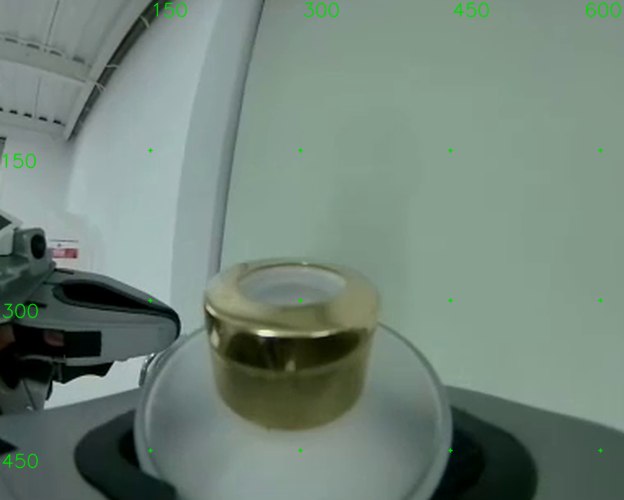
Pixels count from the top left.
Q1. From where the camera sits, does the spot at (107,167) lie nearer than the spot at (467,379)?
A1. Nope.

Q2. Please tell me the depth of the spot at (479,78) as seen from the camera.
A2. 386 mm.

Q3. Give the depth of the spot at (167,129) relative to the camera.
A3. 661 mm.

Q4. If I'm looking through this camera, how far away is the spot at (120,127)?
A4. 984 mm.

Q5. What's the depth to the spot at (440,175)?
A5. 428 mm.

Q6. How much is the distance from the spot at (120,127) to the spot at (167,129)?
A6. 665 mm.

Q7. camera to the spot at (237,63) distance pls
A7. 686 mm.

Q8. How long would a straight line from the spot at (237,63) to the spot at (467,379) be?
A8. 1046 mm.

